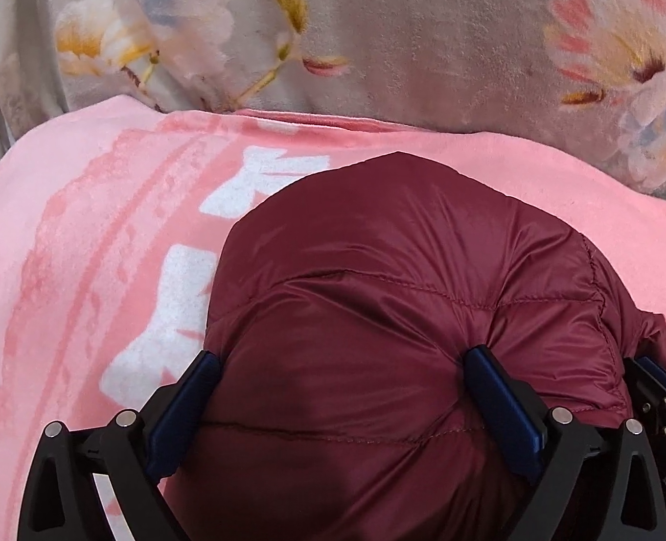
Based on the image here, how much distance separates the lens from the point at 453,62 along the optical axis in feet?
0.668

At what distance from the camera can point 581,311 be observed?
9.3 cm

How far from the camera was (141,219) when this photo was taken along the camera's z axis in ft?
0.652

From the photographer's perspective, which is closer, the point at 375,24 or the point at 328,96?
the point at 375,24

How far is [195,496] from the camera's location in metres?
0.069

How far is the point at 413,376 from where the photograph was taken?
0.089 metres

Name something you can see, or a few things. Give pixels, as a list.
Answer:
- pink blanket [71,283]

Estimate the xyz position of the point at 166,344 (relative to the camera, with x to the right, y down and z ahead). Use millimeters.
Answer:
(-97, 43, 154)

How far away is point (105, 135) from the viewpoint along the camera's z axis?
0.739 feet

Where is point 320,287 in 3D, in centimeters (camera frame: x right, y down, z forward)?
(-0.4, 0.6, 9.9)

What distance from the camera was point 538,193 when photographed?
206mm

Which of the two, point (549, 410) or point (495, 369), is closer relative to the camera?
point (549, 410)

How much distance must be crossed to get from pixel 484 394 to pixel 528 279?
0.052 m

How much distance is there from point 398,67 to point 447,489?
0.964 feet

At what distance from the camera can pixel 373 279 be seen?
0.322 ft

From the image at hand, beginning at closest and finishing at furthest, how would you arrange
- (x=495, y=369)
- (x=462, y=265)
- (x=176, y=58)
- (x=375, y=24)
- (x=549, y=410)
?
1. (x=549, y=410)
2. (x=495, y=369)
3. (x=462, y=265)
4. (x=375, y=24)
5. (x=176, y=58)

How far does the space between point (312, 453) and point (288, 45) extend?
300 millimetres

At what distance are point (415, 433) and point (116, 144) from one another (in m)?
0.329
